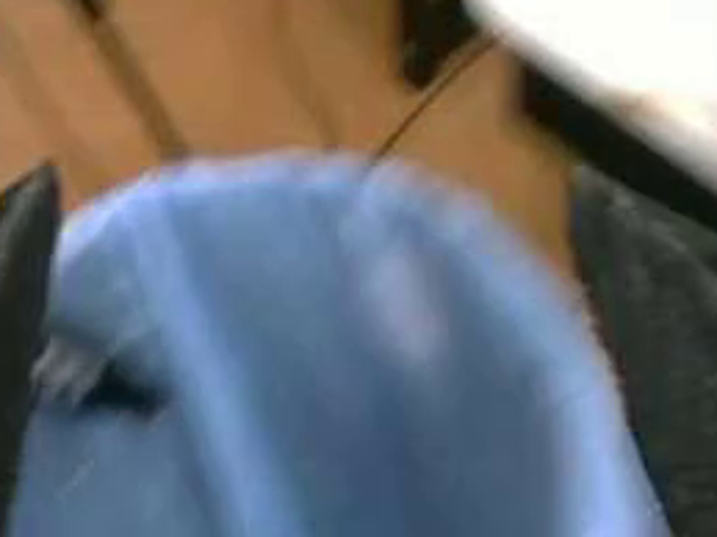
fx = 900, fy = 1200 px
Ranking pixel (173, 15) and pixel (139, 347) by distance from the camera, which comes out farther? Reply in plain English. Of pixel (173, 15) and pixel (139, 347), the one farther from the camera is pixel (173, 15).
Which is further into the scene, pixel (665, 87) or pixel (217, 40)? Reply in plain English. When pixel (665, 87) and pixel (217, 40) are compared by camera distance, the farther is pixel (217, 40).
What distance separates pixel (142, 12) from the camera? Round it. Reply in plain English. From the lens, pixel (142, 12) is about 1.8 m away.
